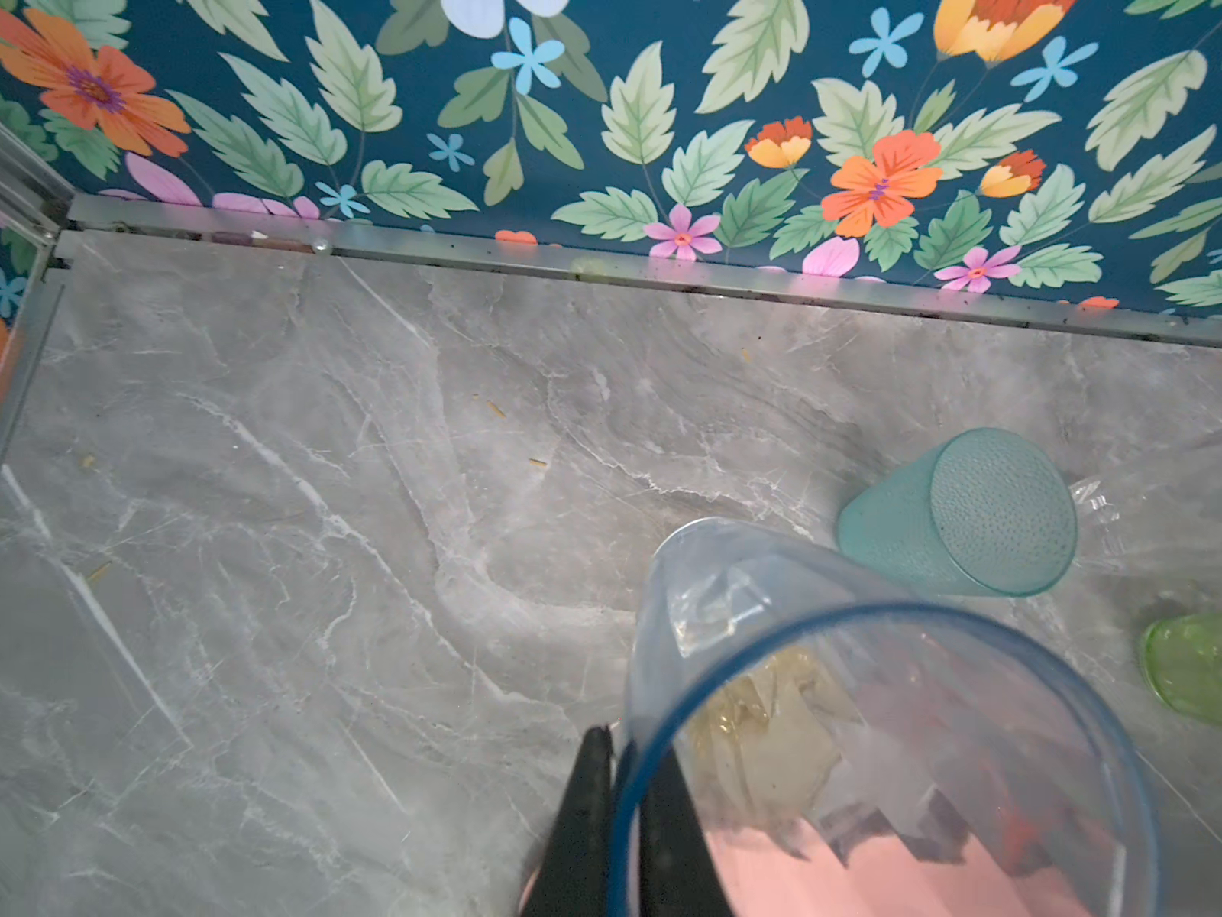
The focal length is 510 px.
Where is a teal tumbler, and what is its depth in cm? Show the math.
Position in the image: (968, 520)
Endpoints: (954, 593), (959, 435)
Size in the image = sqrt((959 - 954)**2 + (593 - 435)**2) = 158 px
True size ~ 7.6 cm
Distance from the camera = focal length * true size / size in the image = 510 * 7.6 / 158 = 24.5 cm
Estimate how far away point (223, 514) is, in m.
0.327
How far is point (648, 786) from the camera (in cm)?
7.7
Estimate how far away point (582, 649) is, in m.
0.329
